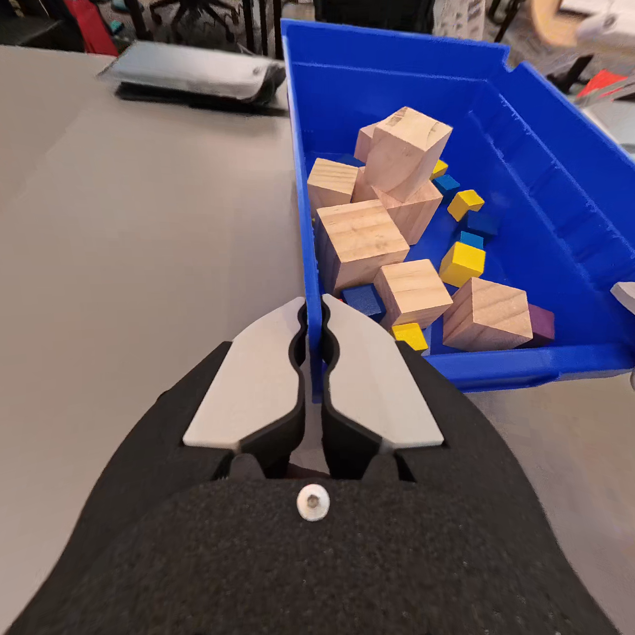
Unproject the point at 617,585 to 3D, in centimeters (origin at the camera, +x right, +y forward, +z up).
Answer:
(17.8, 15.8, -15.9)

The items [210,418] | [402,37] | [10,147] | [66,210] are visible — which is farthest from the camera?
[10,147]

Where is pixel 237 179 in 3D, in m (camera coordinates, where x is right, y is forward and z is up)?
(-0.090, 0.299, 0.155)

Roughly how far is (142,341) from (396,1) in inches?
67.95

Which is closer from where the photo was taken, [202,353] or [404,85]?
[202,353]

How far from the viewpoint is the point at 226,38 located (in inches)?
81.05

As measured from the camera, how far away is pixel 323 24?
0.222m

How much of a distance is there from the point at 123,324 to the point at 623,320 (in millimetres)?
344

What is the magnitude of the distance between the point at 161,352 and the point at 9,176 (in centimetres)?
26.9

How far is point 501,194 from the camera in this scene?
0.245 metres

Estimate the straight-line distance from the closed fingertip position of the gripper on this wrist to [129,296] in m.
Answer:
0.171

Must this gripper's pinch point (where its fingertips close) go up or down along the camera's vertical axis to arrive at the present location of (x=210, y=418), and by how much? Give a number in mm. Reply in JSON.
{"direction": "down", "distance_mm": 35}

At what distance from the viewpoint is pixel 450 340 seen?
19.3cm

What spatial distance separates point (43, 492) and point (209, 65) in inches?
18.96

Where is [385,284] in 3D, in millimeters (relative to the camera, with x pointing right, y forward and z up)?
(46, 180, 22)

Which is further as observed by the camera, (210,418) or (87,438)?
(87,438)

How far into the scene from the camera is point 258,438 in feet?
0.210

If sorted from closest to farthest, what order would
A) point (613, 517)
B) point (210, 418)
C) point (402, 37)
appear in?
point (210, 418)
point (613, 517)
point (402, 37)

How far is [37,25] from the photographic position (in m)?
0.598

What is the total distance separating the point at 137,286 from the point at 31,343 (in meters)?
0.078

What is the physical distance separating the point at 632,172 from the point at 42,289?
1.384ft

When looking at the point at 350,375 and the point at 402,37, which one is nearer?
the point at 350,375

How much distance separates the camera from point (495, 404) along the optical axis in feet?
0.669

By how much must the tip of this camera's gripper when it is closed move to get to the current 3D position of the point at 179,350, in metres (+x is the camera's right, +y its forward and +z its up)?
(-0.103, 0.058, -0.035)

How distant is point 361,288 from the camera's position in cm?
19.0

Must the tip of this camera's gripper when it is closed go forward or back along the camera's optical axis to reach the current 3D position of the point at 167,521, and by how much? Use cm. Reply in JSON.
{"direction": "back", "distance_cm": 9.7}

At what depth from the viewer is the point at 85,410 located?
17.6 centimetres
